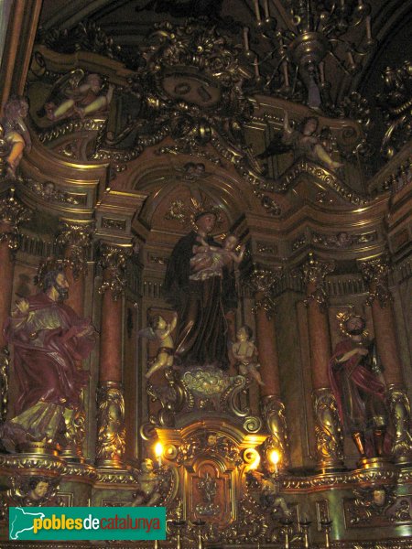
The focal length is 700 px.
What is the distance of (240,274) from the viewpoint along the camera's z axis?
11.5m

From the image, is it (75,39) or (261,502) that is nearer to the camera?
(261,502)

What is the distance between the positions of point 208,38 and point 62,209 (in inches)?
162

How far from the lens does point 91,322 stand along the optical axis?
9.46 m

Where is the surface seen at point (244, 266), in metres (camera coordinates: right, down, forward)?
(0.64, -0.13, 11.48)

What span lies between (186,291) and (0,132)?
3.58 meters

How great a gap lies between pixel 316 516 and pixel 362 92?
333 inches

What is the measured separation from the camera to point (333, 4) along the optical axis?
28.8 feet

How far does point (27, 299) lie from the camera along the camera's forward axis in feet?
29.8

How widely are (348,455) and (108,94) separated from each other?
6.55 metres

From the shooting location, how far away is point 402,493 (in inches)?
372

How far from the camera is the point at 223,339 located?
34.9ft

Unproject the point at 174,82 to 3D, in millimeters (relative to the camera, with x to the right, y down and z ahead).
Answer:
(-531, -3226, 11797)

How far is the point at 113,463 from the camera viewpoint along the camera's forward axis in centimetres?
897

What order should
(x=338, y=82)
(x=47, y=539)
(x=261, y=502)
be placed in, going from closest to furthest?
(x=47, y=539)
(x=261, y=502)
(x=338, y=82)

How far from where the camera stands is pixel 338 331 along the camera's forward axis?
11.0 metres

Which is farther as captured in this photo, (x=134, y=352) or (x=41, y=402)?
(x=134, y=352)

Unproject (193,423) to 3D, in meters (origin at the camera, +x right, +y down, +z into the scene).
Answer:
(-0.17, 2.02, 9.52)

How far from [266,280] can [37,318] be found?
386 cm

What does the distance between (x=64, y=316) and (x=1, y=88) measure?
9.89ft

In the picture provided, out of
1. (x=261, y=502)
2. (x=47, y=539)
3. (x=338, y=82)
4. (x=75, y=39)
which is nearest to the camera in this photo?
(x=47, y=539)

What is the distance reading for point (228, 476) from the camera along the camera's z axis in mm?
9594
